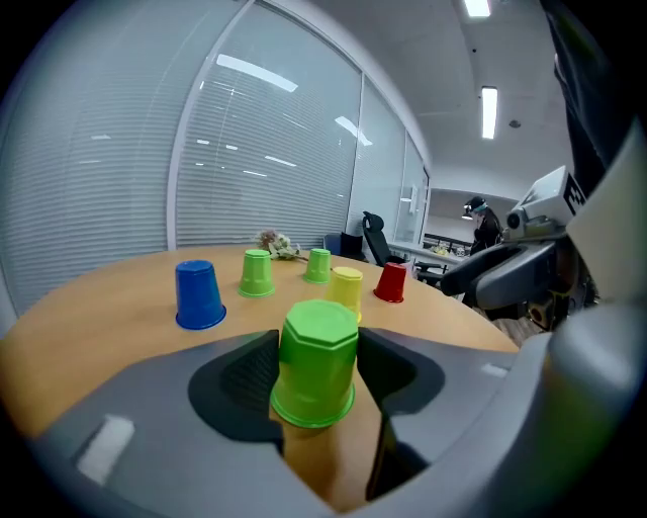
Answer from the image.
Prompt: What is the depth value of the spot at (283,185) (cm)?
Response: Around 76.2 centimeters.

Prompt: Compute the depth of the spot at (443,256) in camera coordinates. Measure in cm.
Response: 125.7 centimeters.

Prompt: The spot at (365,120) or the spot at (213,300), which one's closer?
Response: Should be the spot at (213,300).

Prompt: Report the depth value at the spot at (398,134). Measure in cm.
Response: 149.8 centimeters from the camera.

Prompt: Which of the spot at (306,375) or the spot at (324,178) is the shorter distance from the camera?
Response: The closer one is the spot at (306,375).

